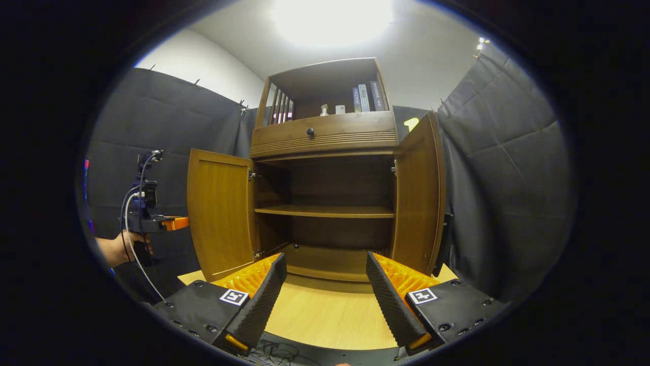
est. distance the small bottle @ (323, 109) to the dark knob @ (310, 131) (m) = 0.36
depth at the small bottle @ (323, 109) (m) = 0.77
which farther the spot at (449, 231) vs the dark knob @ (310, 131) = dark knob @ (310, 131)
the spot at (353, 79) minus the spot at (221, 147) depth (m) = -0.34
